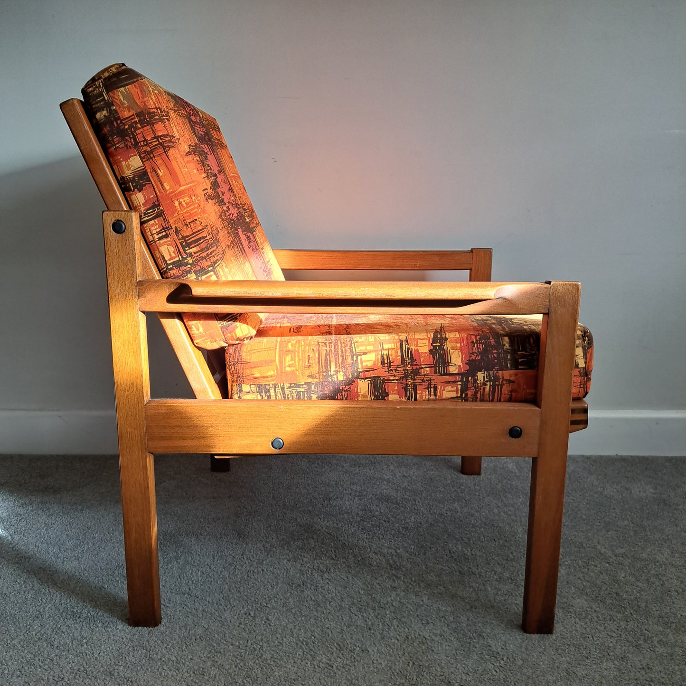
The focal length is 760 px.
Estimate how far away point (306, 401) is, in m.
1.092
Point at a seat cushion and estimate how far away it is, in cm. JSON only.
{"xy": [396, 358], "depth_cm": 109.8}
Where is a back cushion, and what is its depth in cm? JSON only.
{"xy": [180, 191], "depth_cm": 110.7}
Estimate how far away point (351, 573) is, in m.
1.250
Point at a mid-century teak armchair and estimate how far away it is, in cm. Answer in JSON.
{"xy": [324, 406], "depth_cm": 108.4}
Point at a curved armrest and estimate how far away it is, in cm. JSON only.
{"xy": [347, 296], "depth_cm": 104.1}
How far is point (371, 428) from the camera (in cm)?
109.0
